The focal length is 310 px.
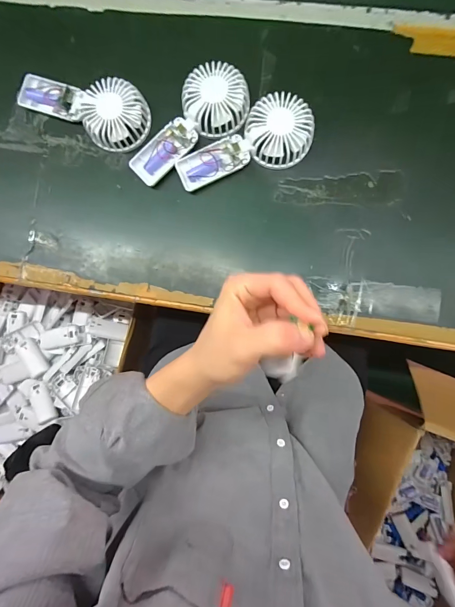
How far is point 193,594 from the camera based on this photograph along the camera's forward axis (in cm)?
25.6

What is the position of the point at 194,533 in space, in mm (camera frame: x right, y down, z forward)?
(-34, 236, 319)

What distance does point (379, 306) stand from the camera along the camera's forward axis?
0.41 meters

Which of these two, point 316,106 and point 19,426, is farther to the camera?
point 19,426

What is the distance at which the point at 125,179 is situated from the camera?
43.4 cm

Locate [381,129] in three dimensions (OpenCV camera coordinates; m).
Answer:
(0.203, -0.230, 0.413)

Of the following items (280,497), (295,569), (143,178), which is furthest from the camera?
(143,178)

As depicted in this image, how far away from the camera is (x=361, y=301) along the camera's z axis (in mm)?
410

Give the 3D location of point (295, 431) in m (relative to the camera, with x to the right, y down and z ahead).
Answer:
(0.101, 0.190, 0.465)

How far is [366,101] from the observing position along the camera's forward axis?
41.5cm

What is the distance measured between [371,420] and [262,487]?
1.106 feet

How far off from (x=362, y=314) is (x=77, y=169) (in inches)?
17.27

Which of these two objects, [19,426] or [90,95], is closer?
[90,95]

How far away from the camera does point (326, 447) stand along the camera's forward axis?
44.7 centimetres

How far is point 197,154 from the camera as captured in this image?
1.357 feet

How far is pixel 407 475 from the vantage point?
3.082ft

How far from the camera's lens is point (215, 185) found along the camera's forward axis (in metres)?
0.42

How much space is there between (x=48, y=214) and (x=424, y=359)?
126.4 cm

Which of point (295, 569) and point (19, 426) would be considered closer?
point (295, 569)

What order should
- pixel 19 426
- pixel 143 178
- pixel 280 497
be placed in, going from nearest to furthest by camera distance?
pixel 280 497 < pixel 143 178 < pixel 19 426

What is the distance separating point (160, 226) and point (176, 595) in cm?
38.3

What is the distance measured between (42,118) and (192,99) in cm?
22.5

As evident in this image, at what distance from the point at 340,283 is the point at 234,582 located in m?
0.34
